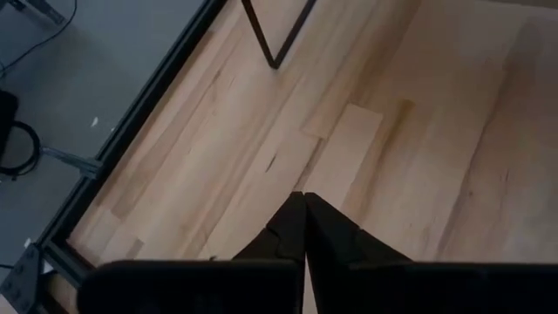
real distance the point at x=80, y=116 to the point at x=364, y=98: 177.5cm
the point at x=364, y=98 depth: 32.4cm
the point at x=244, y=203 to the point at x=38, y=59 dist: 230.8cm
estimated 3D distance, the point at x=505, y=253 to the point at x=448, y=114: 13.9cm
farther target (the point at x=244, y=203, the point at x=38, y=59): The point at x=38, y=59
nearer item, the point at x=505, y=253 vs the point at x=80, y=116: The point at x=505, y=253
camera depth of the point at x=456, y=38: 31.7cm
